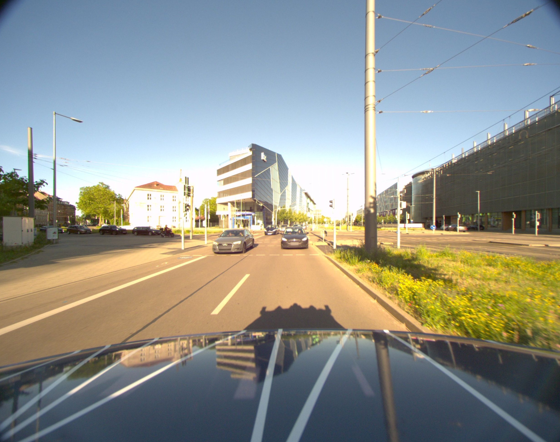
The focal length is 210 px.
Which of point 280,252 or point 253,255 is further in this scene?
point 280,252

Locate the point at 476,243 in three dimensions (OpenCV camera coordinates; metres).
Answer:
(16.62, 1.93, 17.34)

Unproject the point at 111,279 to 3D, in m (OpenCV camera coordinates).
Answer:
(-5.59, 1.96, 6.79)

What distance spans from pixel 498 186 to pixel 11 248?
7860cm

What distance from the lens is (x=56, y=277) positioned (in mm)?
6781

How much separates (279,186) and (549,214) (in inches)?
2479

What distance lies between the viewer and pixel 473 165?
59.1 meters

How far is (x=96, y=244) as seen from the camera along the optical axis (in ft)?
53.6

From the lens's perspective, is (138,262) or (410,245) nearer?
(138,262)

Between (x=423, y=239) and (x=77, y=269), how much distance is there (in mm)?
26558

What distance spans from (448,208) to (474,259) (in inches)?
3268

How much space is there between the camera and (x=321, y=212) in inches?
2027

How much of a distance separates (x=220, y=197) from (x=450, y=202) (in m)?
77.0

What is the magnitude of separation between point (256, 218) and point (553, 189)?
2529 inches

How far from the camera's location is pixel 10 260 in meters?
9.08

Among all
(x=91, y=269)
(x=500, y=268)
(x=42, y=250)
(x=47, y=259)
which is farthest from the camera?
(x=42, y=250)

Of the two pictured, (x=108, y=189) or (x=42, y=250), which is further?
(x=108, y=189)

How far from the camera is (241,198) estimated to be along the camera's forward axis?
56.9 m

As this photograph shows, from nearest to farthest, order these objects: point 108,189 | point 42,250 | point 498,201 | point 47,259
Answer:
point 47,259, point 42,250, point 498,201, point 108,189

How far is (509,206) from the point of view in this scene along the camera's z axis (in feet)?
153

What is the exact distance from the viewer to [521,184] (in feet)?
143

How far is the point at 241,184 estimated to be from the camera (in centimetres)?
5700

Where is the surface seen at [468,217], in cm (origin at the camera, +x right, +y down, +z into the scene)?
(5620, -105, 6133)
